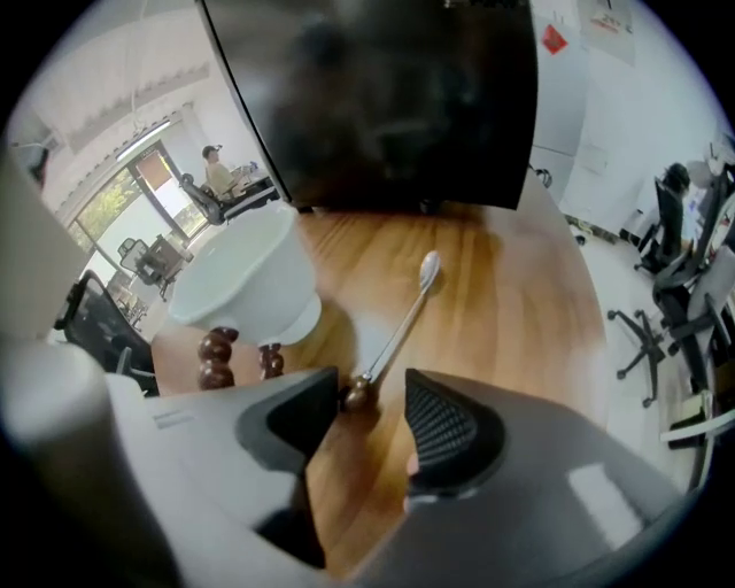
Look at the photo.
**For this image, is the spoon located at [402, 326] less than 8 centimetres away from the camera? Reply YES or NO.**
NO

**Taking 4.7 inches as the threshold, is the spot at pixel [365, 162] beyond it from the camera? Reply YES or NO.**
YES

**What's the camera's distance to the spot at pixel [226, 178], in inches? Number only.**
63.7

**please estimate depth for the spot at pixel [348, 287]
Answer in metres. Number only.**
0.164

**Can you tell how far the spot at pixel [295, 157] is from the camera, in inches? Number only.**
8.1

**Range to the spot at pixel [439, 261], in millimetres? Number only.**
144

